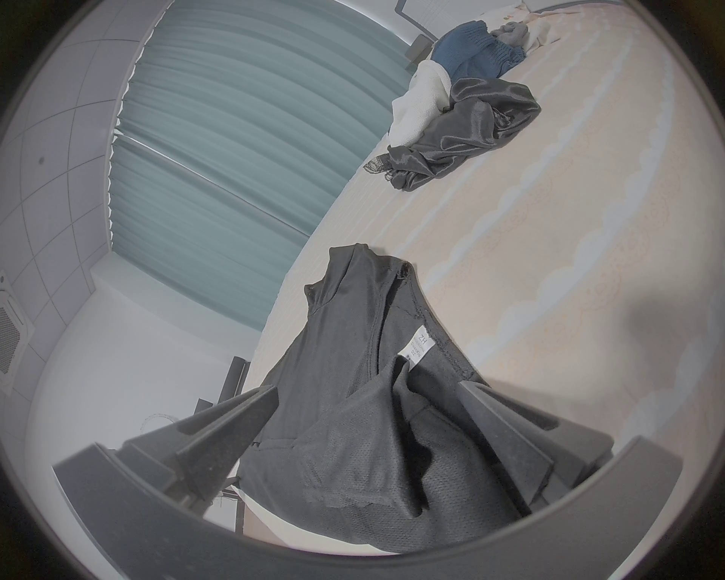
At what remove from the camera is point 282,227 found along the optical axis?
162.9 centimetres

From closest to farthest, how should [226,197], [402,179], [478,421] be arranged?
[478,421], [402,179], [226,197]

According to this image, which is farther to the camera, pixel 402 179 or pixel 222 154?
pixel 222 154

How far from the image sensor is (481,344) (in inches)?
4.00

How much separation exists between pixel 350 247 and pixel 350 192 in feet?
1.97

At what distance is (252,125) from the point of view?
1.05 meters

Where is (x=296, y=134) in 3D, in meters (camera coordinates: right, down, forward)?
(-0.482, -1.133, 1.158)

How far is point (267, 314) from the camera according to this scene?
2.35 m

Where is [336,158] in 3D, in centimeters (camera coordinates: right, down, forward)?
(-19.4, -99.3, 129.7)

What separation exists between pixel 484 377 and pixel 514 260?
7.4cm

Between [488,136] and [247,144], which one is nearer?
[488,136]

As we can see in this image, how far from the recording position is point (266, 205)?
4.881 ft

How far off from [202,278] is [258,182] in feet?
4.42

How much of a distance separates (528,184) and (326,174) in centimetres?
155.3

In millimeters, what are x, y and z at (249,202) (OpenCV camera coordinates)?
(-970, -749, 1449)

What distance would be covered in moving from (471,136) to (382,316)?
21.8 centimetres

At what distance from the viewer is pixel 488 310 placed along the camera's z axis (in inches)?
4.20

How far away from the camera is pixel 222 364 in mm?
1963

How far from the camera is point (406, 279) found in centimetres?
18.7

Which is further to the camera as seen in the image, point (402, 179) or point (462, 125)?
point (402, 179)

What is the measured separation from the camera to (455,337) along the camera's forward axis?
12.0 cm

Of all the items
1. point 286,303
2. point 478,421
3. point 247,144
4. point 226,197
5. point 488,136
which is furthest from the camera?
point 226,197

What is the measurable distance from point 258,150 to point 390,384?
175.4 cm
